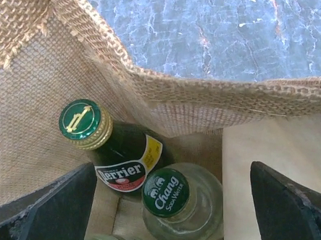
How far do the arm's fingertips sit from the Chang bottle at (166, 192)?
1.5 centimeters
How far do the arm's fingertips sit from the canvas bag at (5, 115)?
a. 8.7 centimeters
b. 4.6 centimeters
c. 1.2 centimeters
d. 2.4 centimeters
a
